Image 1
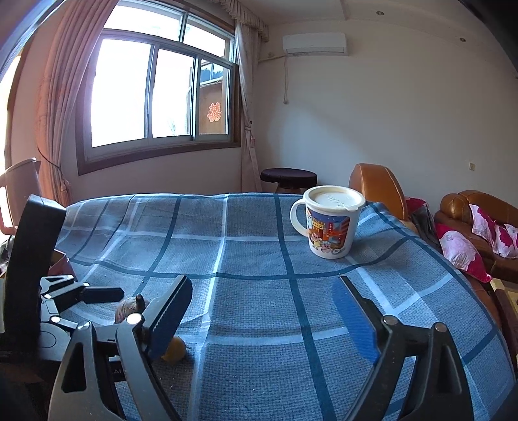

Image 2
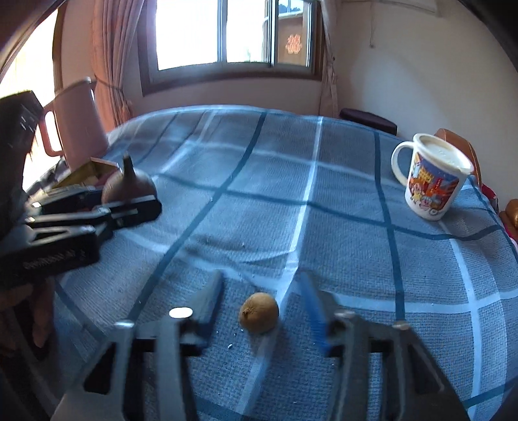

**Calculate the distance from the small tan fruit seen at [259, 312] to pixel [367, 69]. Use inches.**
about 98.9 inches

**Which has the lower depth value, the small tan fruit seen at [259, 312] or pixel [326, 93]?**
the small tan fruit seen at [259, 312]

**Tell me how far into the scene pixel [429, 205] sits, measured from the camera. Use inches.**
about 7.5 inches

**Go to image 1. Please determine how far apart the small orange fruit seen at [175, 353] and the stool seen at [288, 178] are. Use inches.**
about 75.2 inches

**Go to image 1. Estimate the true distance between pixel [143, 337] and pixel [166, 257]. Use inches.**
about 9.9 inches

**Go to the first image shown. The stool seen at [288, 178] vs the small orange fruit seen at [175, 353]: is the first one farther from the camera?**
yes

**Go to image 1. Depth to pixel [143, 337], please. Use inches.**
about 2.4 inches

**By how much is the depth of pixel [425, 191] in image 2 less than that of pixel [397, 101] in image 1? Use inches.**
52.1 inches

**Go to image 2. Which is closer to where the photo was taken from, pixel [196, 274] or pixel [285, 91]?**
pixel [196, 274]

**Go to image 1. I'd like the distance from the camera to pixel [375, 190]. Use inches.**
about 39.9 inches

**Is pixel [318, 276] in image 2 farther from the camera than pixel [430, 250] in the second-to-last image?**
no

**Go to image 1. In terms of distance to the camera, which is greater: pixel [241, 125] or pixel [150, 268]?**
pixel [241, 125]

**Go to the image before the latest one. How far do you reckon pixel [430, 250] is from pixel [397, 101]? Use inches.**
about 90.3 inches

